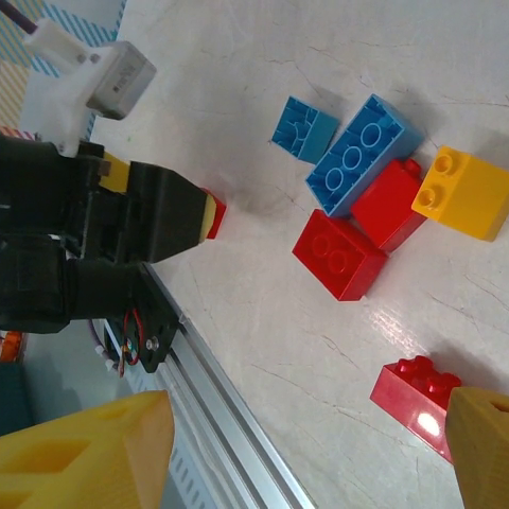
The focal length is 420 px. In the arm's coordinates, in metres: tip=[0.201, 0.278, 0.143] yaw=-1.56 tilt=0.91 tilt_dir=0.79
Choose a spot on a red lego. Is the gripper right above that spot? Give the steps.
Red lego: pixel (331, 248)
Spot straight below the gripper: (503, 361)
Error right in the image ≈ -0.082 m
Error up in the image ≈ 0.059 m
Image right, in the arm's axes = (cos(yaw), sin(yaw)) = (cos(-1.56), sin(-1.56)) = (0.011, -1.000)
Image up, in the arm's axes = (-sin(yaw), cos(yaw)) = (1.000, 0.011)
Move = error right × image right + error up × image up = -0.082 × (0.011, -1.000) + 0.059 × (1.000, 0.011) = (0.058, 0.083) m
Target = tip + move = (0.201, 0.278) + (0.058, 0.083) = (0.259, 0.361) m
Length of the move = √(0.058² + 0.083²) = 0.101 m
Lined up (within 0.02 m)? 0.101 ≥ 0.02, so no
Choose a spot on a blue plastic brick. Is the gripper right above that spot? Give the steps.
Blue plastic brick: pixel (378, 137)
Spot straight below the gripper: (503, 361)
Error right in the image ≈ -0.053 m
Error up in the image ≈ 0.119 m
Image right, in the arm's axes = (cos(yaw), sin(yaw)) = (cos(-1.56), sin(-1.56)) = (0.011, -1.000)
Image up, in the arm's axes = (-sin(yaw), cos(yaw)) = (1.000, 0.011)
Move = error right × image right + error up × image up = -0.053 × (0.011, -1.000) + 0.119 × (1.000, 0.011) = (0.118, 0.054) m
Target = tip + move = (0.201, 0.278) + (0.118, 0.054) = (0.319, 0.332) m
Length of the move = √(0.118² + 0.054²) = 0.130 m
Lined up (within 0.02 m)? 0.130 ≥ 0.02, so no
